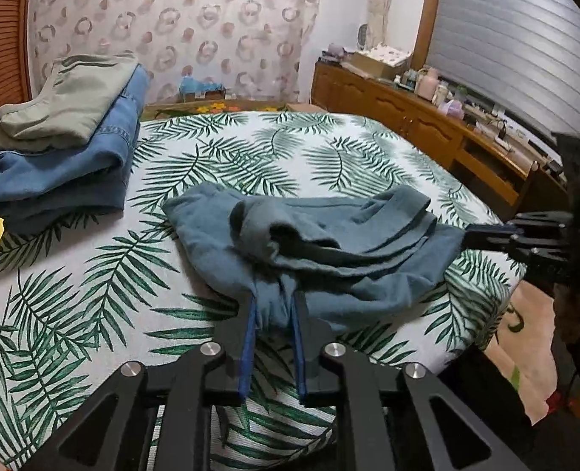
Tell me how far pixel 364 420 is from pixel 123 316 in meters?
0.16

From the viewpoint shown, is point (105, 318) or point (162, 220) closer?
point (105, 318)

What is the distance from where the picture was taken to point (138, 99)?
0.25 m

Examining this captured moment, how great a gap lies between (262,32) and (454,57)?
151.3 centimetres

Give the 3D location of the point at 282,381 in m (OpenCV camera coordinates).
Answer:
(-0.003, 0.085, 0.137)

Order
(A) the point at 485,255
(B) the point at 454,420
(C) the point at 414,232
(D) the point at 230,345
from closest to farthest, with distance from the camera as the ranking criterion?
(B) the point at 454,420 < (D) the point at 230,345 < (C) the point at 414,232 < (A) the point at 485,255

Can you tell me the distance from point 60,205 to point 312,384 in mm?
236

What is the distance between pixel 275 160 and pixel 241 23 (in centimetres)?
200.6

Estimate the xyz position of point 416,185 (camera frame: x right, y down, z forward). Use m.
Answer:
(0.188, -0.073, 0.355)

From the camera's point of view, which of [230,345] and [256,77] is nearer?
[230,345]

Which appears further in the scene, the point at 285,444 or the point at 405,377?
the point at 285,444

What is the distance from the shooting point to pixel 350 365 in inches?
2.76

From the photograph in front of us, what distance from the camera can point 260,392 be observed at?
0.13 metres

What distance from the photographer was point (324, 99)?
2094 millimetres

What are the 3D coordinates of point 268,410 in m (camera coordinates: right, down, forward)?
(-0.010, 0.097, 0.122)

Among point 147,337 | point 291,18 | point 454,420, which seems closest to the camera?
point 454,420

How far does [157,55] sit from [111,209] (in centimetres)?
198.0

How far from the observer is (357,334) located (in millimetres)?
169

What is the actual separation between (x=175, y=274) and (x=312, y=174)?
20.3 centimetres

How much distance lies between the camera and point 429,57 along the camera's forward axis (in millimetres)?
1503

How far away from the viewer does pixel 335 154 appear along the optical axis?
1.221 feet

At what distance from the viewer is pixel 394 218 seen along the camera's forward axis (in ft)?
0.69

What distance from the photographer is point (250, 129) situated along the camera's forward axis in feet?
1.28
